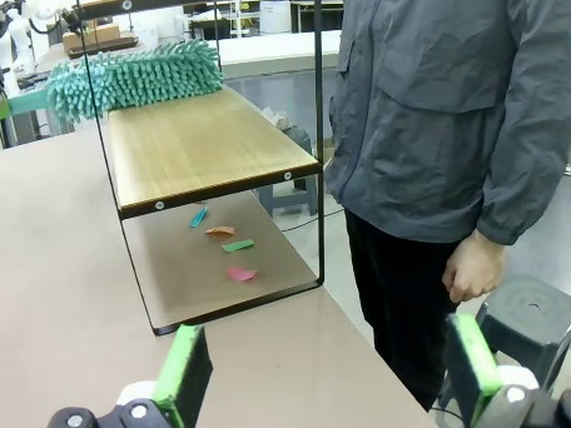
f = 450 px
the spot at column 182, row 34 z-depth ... 552.4 centimeters
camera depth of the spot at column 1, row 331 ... 47.2 centimeters
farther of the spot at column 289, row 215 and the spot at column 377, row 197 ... The spot at column 289, row 215
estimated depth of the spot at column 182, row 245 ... 62.4 centimeters
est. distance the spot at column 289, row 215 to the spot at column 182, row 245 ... 179.1 centimeters
